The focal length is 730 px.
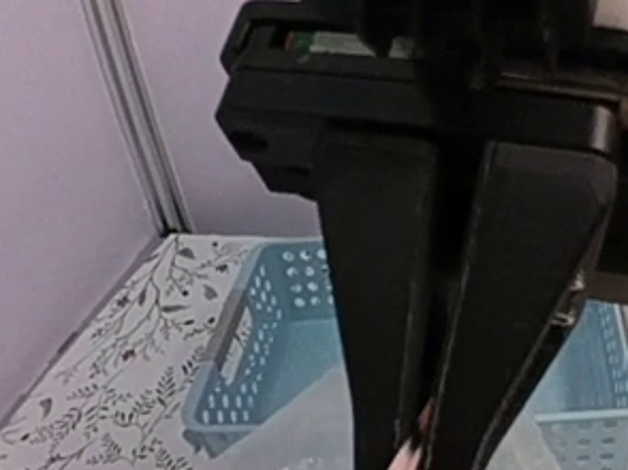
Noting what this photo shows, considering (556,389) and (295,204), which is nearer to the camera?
(556,389)

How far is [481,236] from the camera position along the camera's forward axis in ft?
0.360

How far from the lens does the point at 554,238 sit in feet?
0.349

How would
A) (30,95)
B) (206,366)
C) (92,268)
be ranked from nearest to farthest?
1. (206,366)
2. (30,95)
3. (92,268)

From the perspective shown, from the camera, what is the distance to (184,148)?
0.833 meters

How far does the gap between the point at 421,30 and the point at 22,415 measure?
0.631 metres

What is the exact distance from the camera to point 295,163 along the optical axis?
0.138 meters

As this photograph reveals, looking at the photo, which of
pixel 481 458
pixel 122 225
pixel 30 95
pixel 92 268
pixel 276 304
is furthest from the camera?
pixel 122 225

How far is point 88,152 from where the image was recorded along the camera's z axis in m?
0.766

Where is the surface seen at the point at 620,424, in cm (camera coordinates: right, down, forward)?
(17.5, 10.8, 38.2)

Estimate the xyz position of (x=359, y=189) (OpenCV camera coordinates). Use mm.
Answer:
(7, -7, 118)

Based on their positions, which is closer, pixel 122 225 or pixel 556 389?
pixel 556 389

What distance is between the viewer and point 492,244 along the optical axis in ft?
0.358

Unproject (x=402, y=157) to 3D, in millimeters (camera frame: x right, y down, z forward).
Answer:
(14, -13, 116)

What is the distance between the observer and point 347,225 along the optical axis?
118 millimetres

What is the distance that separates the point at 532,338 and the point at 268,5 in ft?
0.260

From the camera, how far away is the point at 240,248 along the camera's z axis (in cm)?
77.6

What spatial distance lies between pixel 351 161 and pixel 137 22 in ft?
2.331

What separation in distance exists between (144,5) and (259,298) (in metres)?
0.369

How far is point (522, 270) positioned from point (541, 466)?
1.137 feet

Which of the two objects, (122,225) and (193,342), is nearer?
(193,342)

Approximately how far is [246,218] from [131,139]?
0.540ft

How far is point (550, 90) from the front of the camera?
0.381 feet
